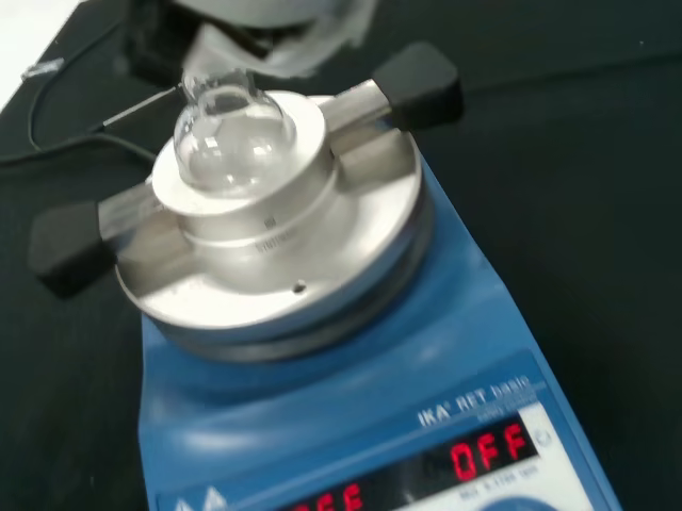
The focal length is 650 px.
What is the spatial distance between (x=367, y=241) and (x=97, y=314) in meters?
0.221

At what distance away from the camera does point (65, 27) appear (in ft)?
2.438

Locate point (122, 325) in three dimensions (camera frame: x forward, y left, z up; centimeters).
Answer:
(39.7, 13.4, -4.2)

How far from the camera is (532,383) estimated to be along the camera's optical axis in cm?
24.7

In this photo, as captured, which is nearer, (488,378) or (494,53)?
(488,378)

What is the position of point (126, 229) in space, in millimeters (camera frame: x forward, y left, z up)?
(283, 94, 12)

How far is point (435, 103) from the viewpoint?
0.274 m

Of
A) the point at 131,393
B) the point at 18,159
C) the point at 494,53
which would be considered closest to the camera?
the point at 131,393

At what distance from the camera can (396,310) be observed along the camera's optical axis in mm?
279

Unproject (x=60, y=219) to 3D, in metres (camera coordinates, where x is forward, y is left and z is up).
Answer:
(0.297, 0.128, 0.017)

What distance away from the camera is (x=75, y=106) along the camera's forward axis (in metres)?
0.606

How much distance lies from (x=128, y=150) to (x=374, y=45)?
216 mm

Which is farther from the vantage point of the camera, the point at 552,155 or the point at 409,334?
the point at 552,155

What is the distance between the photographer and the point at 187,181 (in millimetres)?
276

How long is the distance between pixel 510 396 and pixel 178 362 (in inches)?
5.84

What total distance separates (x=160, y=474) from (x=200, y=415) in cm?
2.7

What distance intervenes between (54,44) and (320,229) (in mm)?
586

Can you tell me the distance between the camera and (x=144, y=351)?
312mm

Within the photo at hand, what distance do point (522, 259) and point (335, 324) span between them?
125mm

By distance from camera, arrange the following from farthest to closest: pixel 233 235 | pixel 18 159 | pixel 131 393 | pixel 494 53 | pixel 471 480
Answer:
pixel 18 159
pixel 494 53
pixel 131 393
pixel 233 235
pixel 471 480

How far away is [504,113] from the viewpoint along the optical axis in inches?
16.74

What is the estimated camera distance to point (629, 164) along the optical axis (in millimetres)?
366

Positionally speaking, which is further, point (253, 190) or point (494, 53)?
point (494, 53)
